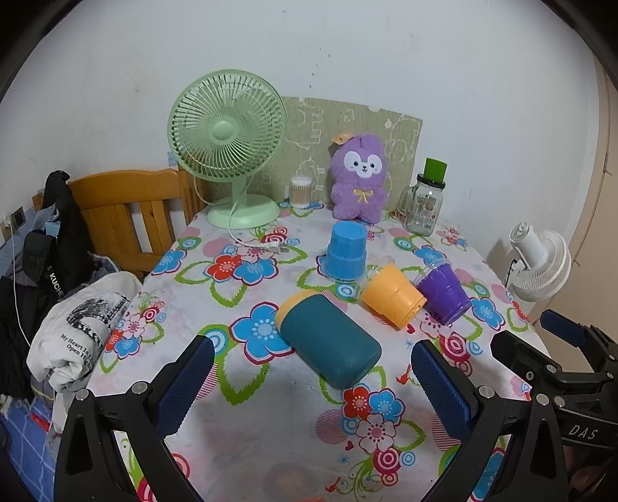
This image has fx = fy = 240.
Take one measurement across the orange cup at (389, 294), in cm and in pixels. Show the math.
Actual size: about 5.9 cm
Edge pixels: (375, 311), (405, 277)
Size in the image = sqrt((405 - 375)^2 + (311 - 277)^2) = 45 px
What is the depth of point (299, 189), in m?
0.57
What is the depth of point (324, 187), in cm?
61.6
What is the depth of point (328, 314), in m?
0.24
